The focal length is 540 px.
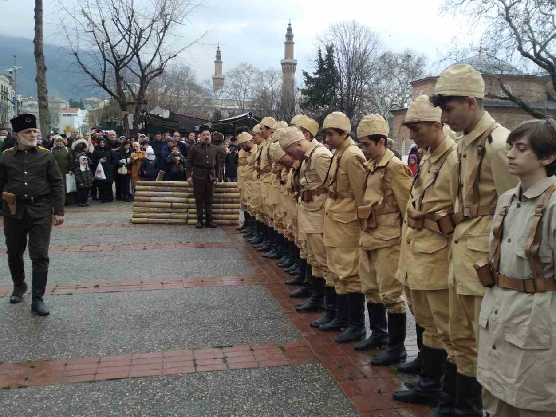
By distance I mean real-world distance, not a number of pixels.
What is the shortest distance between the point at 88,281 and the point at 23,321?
1579 millimetres

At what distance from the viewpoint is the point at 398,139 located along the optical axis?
2230 inches

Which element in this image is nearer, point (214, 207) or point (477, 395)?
point (477, 395)

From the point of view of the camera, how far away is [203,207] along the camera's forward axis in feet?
39.7

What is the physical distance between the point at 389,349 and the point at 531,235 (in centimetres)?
237

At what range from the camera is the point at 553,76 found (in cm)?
3085

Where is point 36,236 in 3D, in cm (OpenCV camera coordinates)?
(-268, 31, 590)

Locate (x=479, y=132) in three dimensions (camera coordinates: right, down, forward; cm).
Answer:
(119, -45, 322)

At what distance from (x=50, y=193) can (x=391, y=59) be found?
187 feet

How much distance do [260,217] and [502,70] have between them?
87.2 ft

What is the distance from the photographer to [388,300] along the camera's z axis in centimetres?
445

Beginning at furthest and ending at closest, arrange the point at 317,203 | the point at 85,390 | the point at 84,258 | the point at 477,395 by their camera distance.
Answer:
the point at 84,258
the point at 317,203
the point at 85,390
the point at 477,395

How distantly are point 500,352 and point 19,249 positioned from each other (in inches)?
212

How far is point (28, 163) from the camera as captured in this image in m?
5.95

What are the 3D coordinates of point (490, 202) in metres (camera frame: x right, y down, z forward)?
(1.22, -0.04, 3.13)

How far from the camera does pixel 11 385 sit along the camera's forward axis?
409 cm

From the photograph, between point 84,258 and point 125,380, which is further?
point 84,258

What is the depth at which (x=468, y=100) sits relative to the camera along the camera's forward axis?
327 centimetres

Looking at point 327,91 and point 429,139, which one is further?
point 327,91

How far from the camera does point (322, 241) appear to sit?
5624 mm

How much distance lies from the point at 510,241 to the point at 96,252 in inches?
300

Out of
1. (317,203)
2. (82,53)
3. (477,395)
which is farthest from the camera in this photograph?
(82,53)

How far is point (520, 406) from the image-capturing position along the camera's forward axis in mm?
2479
